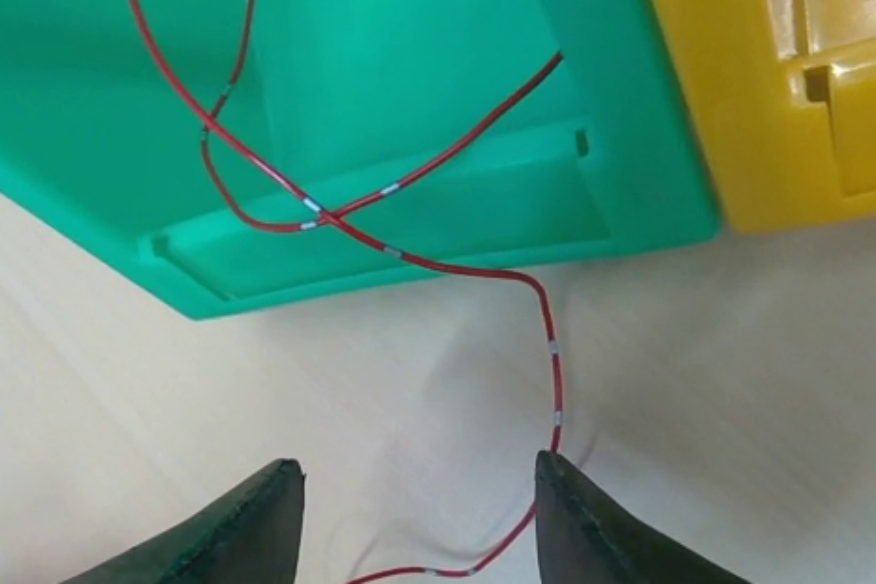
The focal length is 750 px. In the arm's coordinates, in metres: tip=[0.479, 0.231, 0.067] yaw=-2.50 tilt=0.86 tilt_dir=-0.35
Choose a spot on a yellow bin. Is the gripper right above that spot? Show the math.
Yellow bin: pixel (846, 85)
Where the gripper would land: (495, 440)
Error right in the image ≈ 0.072 m
Error up in the image ≈ 0.065 m
Image right, in the arm's axes = (cos(yaw), sin(yaw)) = (cos(-2.50), sin(-2.50)) = (-0.801, -0.598)
Image up, in the arm's axes = (-sin(yaw), cos(yaw)) = (0.598, -0.801)
Move = error right * image right + error up * image up = 0.072 * (-0.801, -0.598) + 0.065 * (0.598, -0.801) = (-0.019, -0.095) m
Goal = tip + move = (0.479, 0.231) + (-0.019, -0.095) = (0.460, 0.136) m
Distance to move = sqrt((-0.019)^2 + (-0.095)^2) = 0.097 m
Lined up (within 0.02 m)? 0.097 >= 0.02, so no
